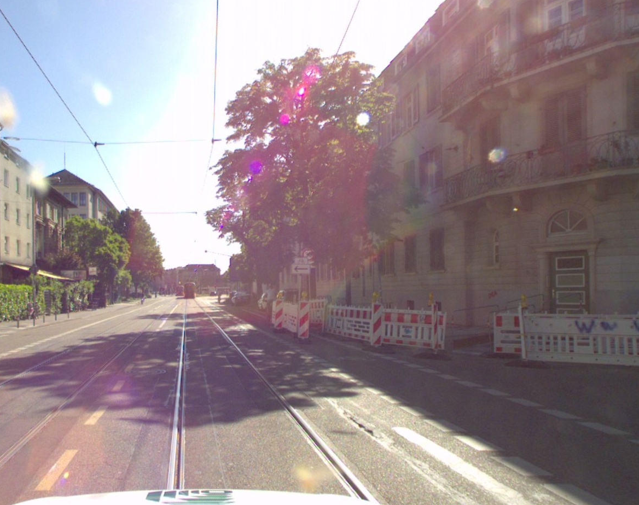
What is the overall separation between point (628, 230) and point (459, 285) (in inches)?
239

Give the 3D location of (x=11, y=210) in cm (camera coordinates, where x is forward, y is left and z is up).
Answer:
(4182, 2683, 384)

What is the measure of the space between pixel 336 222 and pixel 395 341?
246 inches

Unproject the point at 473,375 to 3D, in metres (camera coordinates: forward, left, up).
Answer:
(10.23, -2.56, -2.17)

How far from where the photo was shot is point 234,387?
26.5 ft

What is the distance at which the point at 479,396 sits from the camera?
8141 millimetres

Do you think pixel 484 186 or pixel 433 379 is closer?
pixel 433 379

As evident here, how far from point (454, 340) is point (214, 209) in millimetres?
30708

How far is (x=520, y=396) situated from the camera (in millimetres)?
8340

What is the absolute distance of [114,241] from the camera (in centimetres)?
5918

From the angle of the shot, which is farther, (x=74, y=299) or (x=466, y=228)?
(x=74, y=299)

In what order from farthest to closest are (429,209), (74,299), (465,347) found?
(74,299), (429,209), (465,347)

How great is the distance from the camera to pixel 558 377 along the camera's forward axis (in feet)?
34.4

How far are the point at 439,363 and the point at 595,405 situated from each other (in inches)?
161

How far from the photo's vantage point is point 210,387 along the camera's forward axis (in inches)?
315

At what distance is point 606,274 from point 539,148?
13.4ft

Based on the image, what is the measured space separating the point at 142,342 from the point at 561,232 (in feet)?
42.5

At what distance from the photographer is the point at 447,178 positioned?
23084mm

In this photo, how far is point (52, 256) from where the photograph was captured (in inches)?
1938

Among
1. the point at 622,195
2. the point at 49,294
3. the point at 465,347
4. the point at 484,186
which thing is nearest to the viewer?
the point at 465,347

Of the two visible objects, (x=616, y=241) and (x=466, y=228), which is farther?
(x=466, y=228)

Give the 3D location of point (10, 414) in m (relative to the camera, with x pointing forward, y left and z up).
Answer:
(5.77, 3.79, -1.99)

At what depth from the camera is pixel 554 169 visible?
18385mm
